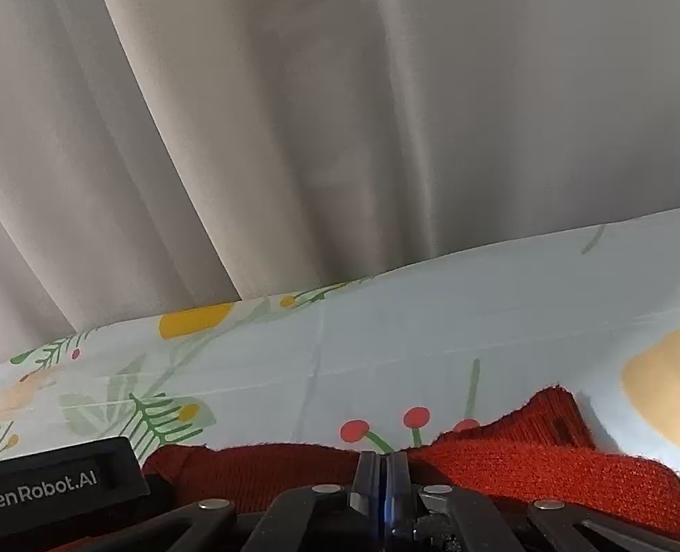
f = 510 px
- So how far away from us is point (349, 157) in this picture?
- 0.333 meters.
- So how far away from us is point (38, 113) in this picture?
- 0.318 meters.
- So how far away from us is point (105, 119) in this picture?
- 0.324 meters.
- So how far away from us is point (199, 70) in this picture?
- 0.276 meters.
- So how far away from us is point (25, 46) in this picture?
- 0.290 meters.
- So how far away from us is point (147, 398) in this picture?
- 0.289 meters.
